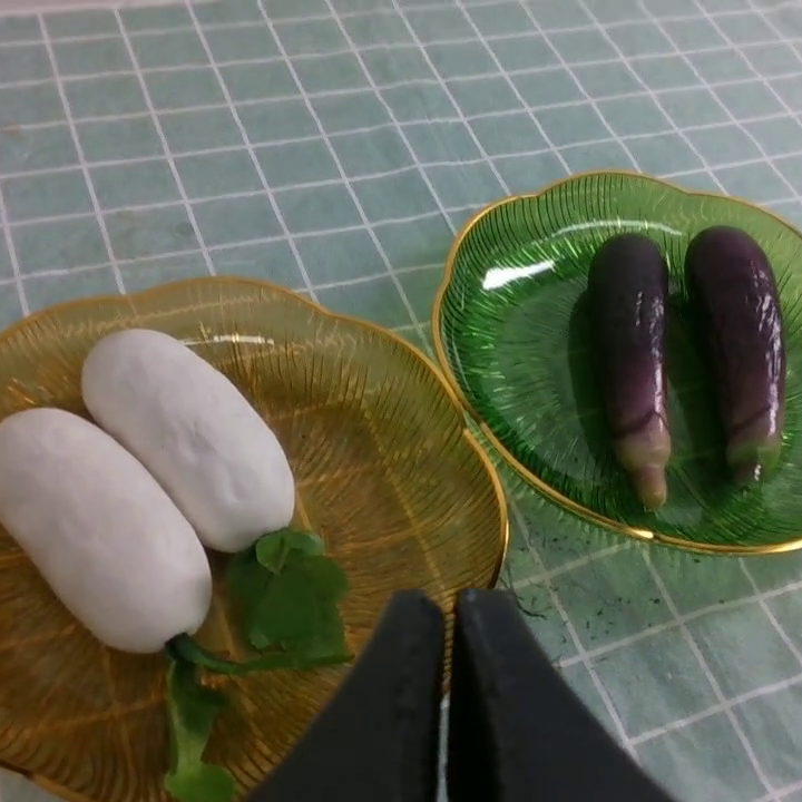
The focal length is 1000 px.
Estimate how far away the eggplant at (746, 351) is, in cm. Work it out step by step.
Actual span: about 3.8 cm
Opposite edges: (710, 360), (784, 343)
Apparent span = sqrt((784 - 710)^2 + (360 - 343)^2) = 76 px
Depth = focal length * actual span / apparent span = 1000 * 3.8 / 76 = 50.0 cm
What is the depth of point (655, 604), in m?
0.459
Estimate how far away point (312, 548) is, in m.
0.424
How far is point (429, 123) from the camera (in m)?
0.651
